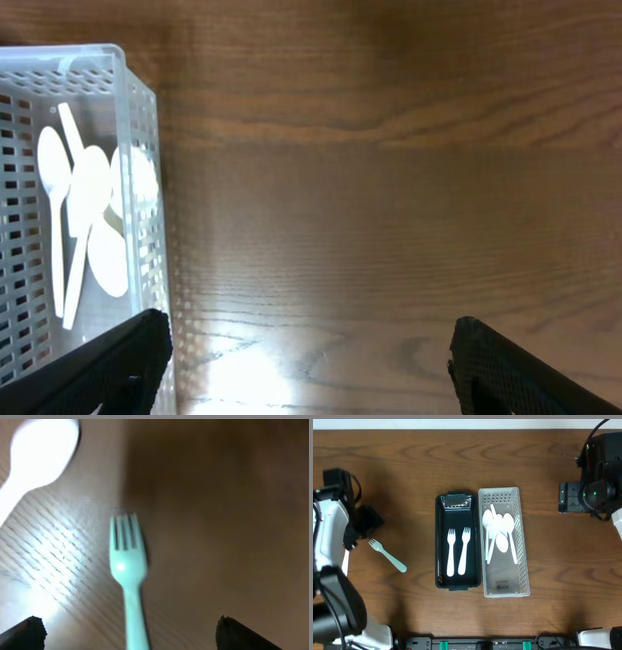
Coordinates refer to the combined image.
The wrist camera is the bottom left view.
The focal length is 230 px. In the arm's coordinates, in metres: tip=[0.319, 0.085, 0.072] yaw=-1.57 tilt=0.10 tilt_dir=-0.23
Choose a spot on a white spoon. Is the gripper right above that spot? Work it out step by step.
White spoon: pixel (4, 498)
Where the gripper would land: (124, 557)
Error right in the image ~ -0.083 m
Error up in the image ~ 0.041 m
Image right, in the arm's axes = (cos(yaw), sin(yaw)) = (cos(-1.57), sin(-1.57)) = (0.001, -1.000)
Image up, in the arm's axes = (-sin(yaw), cos(yaw)) = (1.000, 0.001)
Move = error right * image right + error up * image up = -0.083 * (0.001, -1.000) + 0.041 * (1.000, 0.001) = (0.041, 0.083) m
Goal = tip + move = (0.319, 0.085) + (0.041, 0.083) = (0.360, 0.168) m
Length of the move = sqrt(0.041**2 + 0.083**2) = 0.093 m
Lined up (within 0.02 m)? 0.093 >= 0.02, so no
